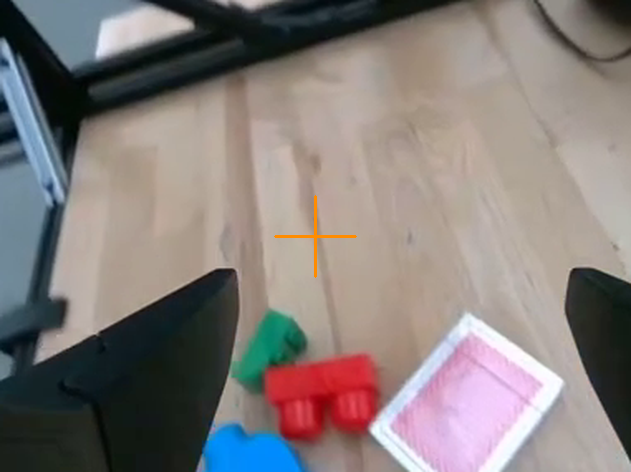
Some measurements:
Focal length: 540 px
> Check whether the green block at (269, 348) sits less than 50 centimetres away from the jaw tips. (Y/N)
Y
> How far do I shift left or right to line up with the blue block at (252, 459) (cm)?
It's 6 centimetres to the left.
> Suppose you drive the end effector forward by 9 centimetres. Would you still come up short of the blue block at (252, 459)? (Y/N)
Y
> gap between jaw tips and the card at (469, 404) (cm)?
The card at (469, 404) is 21 centimetres away.
